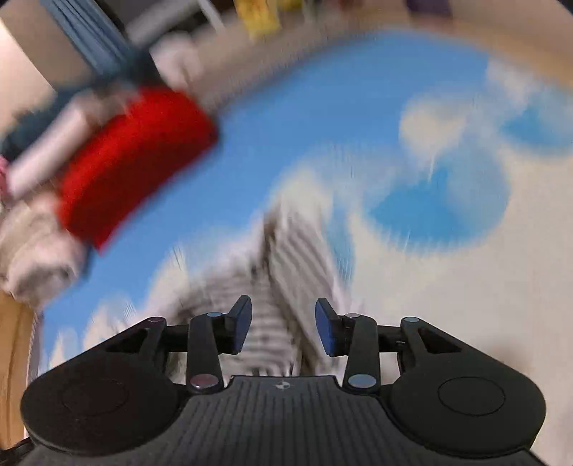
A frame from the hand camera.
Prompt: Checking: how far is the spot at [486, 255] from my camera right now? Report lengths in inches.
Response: 10.1 inches

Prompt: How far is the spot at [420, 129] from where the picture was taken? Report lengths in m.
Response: 0.411 meters

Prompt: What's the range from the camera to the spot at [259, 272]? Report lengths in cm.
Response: 39.0 centimeters

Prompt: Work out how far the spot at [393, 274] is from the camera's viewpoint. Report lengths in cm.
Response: 31.3 centimeters

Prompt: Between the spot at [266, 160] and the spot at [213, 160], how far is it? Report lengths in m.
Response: 0.215 meters

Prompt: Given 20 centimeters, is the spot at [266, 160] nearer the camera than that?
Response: nope

